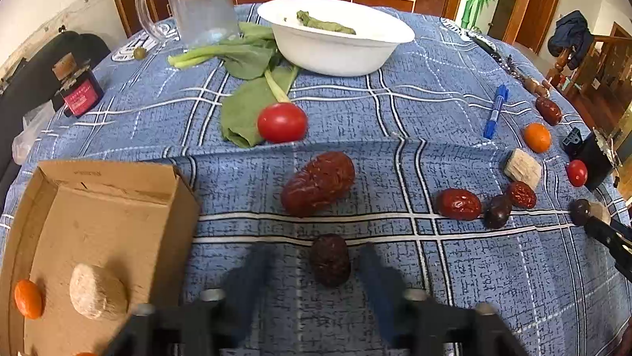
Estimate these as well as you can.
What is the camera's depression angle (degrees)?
56
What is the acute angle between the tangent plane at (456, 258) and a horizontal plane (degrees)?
0
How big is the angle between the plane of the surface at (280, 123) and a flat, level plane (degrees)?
32
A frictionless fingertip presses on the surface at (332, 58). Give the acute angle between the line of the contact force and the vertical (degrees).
73
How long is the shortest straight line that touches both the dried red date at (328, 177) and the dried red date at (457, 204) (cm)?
5.4
